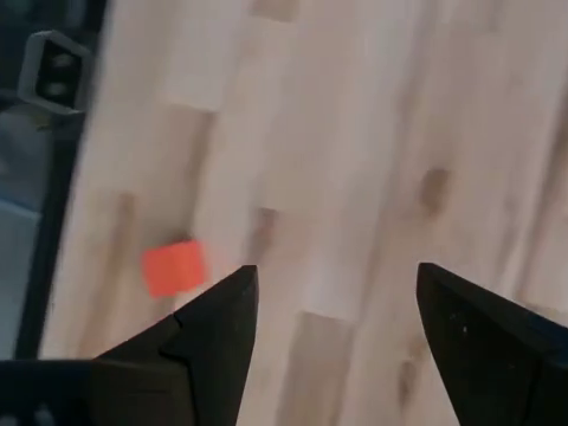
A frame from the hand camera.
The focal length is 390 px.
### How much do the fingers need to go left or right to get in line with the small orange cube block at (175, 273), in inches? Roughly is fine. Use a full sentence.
Compared with the fingertips, the small orange cube block at (175, 273) sits off to the side by 4 inches to the left.

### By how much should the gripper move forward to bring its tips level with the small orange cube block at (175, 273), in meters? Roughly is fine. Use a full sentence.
Projected onto the approach axis, the distance from the fingertips to the small orange cube block at (175, 273) comes to 0.12 meters.

